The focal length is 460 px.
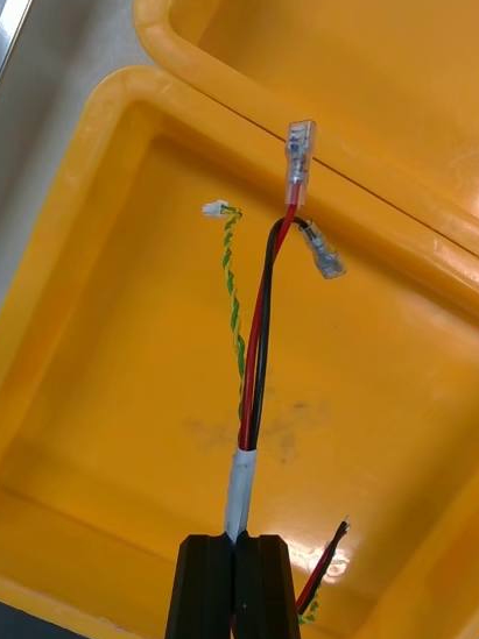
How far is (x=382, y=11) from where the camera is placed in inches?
10.05

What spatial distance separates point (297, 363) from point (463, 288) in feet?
0.366

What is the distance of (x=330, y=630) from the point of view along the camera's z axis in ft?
1.166

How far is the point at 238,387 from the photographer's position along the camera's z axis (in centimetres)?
30.7

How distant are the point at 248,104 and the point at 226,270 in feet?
0.343

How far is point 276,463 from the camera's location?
1.053 feet

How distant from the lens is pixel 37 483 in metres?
0.322

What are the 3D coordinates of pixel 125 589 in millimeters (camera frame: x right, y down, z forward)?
(-76, 180, 300)

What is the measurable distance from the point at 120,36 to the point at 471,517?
0.380 meters

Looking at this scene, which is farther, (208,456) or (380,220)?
(208,456)

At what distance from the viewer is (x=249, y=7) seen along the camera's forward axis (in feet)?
0.833

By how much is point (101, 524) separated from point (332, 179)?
0.283 m

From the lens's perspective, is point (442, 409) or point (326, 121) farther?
point (442, 409)

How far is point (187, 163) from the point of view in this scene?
27.3cm

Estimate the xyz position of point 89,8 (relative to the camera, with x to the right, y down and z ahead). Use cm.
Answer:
(-8.4, -17.4, 25.6)

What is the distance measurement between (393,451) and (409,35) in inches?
10.24

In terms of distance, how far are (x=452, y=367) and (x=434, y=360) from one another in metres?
0.014

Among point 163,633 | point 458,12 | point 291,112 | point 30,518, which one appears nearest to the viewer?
point 291,112

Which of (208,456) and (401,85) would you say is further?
(208,456)

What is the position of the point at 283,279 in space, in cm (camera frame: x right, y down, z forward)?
(2.8, -2.5, 29.1)

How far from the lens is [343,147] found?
212 millimetres

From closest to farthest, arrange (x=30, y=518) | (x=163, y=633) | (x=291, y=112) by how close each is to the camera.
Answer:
(x=291, y=112), (x=163, y=633), (x=30, y=518)

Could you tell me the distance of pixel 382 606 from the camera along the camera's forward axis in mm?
346
